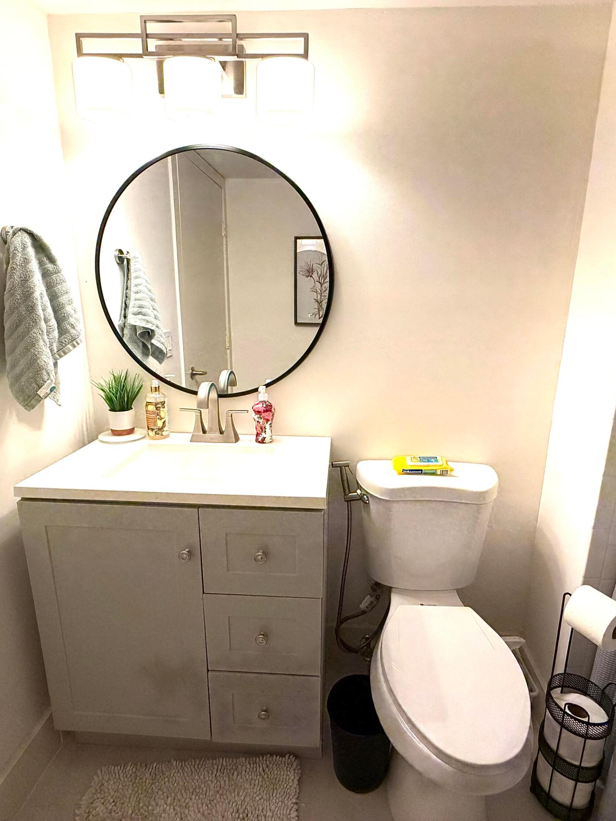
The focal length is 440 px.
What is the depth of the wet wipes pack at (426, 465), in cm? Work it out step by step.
Opposite edges: (392, 465), (451, 466)
Real size: about 19.1 cm
Size in pixels = sqrt((451 - 392)^2 + (466 - 465)^2) = 59 px
Distance from the camera = focal length * real size / size in pixels = 440 * 19.1 / 59 = 142.4 cm
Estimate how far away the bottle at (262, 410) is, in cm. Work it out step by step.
Opposite edges: (262, 384), (262, 443)
Real size: about 19.3 cm
Size in pixels = 443 - 384 = 59 px
Distance from the camera = focal length * real size / size in pixels = 440 * 19.3 / 59 = 143.9 cm
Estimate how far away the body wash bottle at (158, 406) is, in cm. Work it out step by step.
Opposite edges: (153, 379), (159, 439)
Real size: about 20.2 cm
Size in pixels = sqrt((159 - 153)^2 + (439 - 379)^2) = 60 px
Distance from the camera = focal length * real size / size in pixels = 440 * 20.2 / 60 = 148.1 cm
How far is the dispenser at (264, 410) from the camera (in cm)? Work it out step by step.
Opposite edges: (260, 386), (268, 443)
Real size: about 19.0 cm
Size in pixels = sqrt((268 - 260)^2 + (443 - 386)^2) = 58 px
Distance from the camera = focal length * real size / size in pixels = 440 * 19.0 / 58 = 144.1 cm
